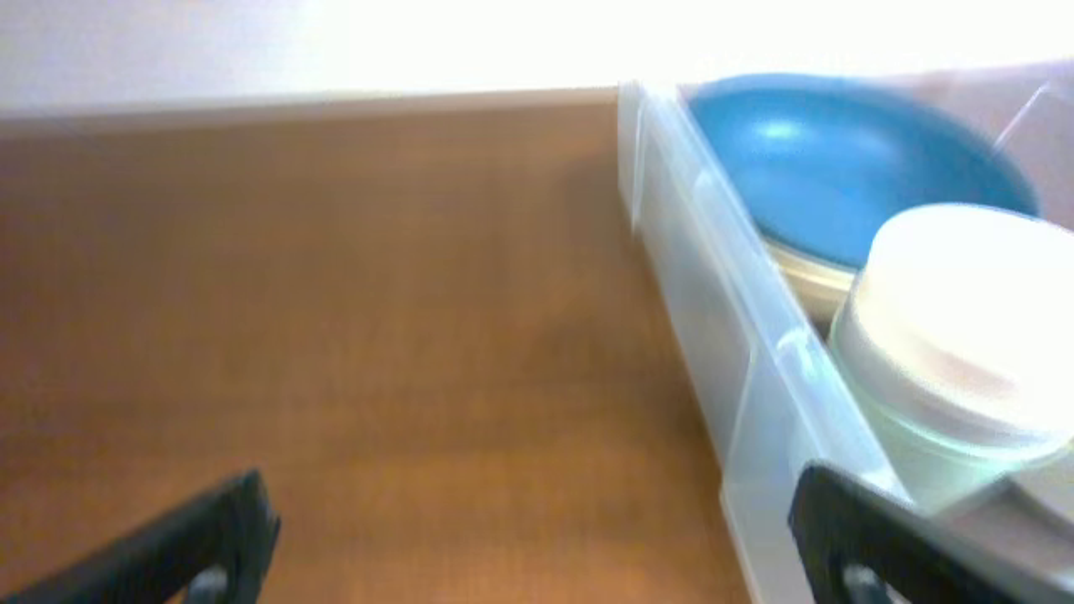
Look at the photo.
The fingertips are 155 millimeters off the table.
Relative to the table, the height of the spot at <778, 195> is 29 millimeters.
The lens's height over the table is 246 millimeters.
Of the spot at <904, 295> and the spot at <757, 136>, the spot at <904, 295> is higher.
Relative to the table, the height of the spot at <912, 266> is 131 millimeters.
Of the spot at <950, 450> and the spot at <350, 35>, the spot at <350, 35> is lower.
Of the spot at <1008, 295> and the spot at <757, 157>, the spot at <757, 157> is lower.
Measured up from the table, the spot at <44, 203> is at 0 millimeters.
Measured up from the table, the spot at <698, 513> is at 0 millimeters.
